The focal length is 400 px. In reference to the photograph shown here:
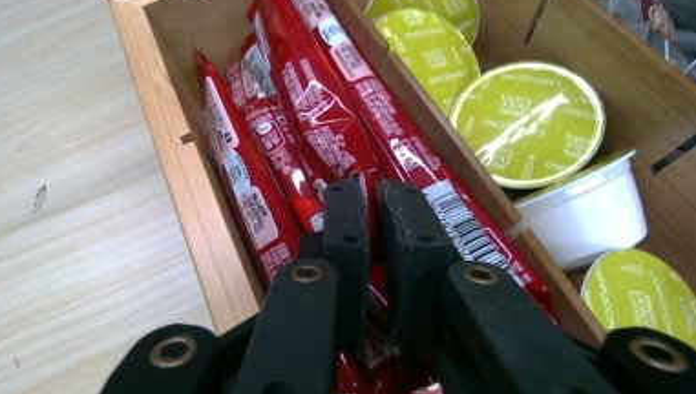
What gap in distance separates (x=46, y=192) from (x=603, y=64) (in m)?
0.260

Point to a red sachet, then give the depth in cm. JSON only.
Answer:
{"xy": [315, 112], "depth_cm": 12.2}

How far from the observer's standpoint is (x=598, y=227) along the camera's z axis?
12.7cm

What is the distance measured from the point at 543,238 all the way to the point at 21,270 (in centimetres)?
23.0

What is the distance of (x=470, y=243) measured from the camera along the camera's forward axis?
0.104 m

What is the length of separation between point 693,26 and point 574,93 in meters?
0.054

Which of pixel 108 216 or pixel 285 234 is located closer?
pixel 285 234

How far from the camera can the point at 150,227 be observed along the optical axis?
191 mm

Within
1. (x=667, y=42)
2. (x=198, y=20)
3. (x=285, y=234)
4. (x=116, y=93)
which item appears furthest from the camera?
(x=116, y=93)

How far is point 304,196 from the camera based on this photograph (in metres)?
0.117

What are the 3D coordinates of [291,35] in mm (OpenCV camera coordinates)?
(-19, -55, 134)

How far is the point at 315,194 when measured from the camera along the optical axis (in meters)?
0.117

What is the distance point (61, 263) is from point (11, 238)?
3.4 cm

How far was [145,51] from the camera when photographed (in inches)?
5.44

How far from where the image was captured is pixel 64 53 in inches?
9.68

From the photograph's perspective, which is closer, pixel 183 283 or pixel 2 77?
pixel 183 283

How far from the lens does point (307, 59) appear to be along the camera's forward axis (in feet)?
0.420

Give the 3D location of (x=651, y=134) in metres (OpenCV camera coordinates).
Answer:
(0.101, -0.021, 0.134)
